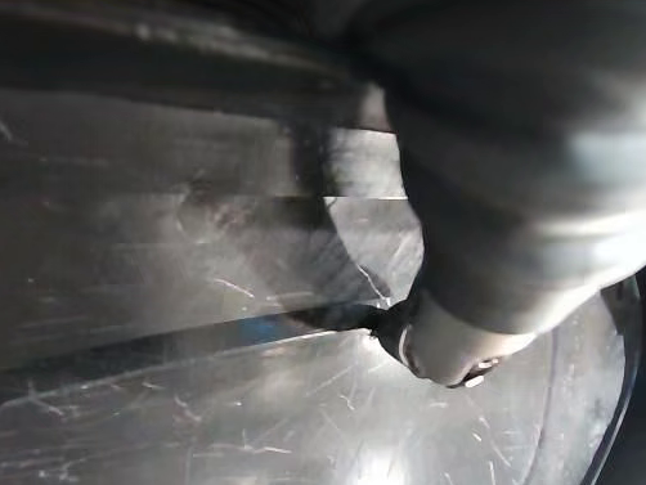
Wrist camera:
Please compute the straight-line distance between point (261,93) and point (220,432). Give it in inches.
3.1
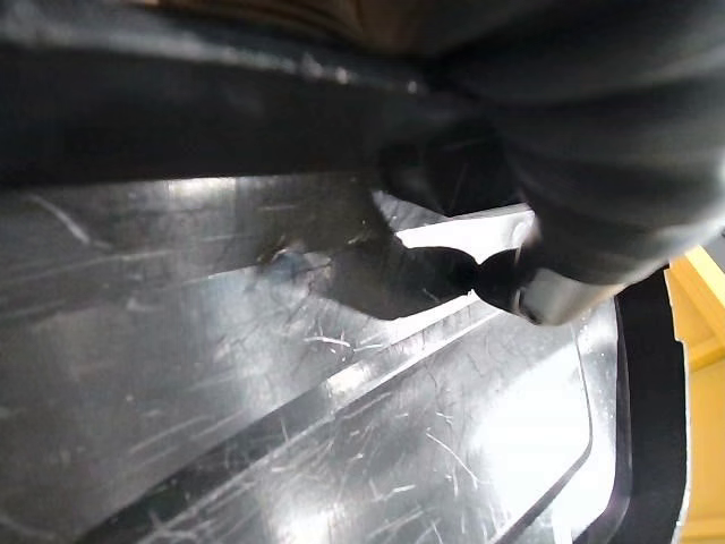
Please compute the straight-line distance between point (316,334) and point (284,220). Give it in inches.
1.1
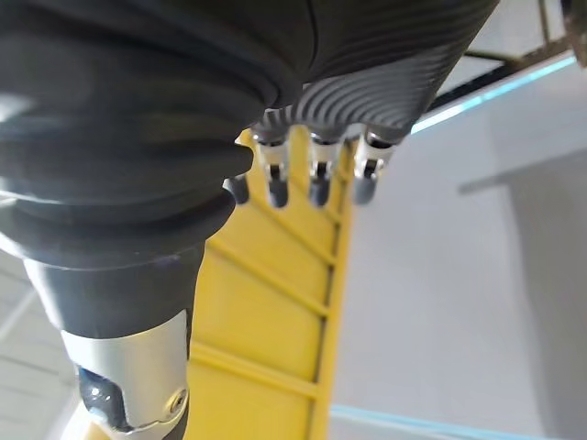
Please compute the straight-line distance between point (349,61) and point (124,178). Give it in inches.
2.4
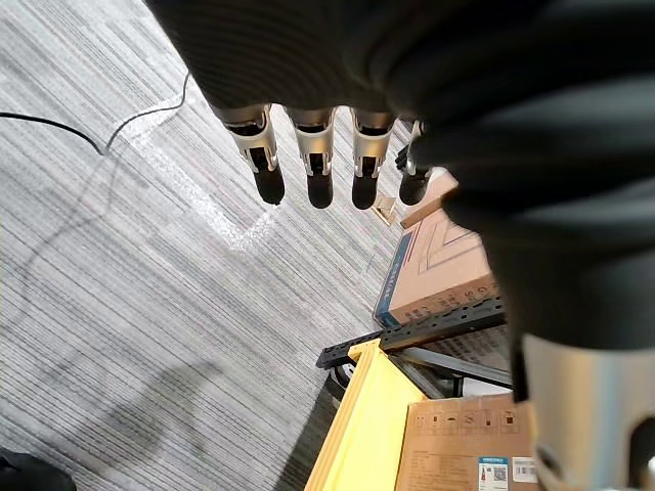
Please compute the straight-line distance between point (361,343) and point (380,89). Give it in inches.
26.5
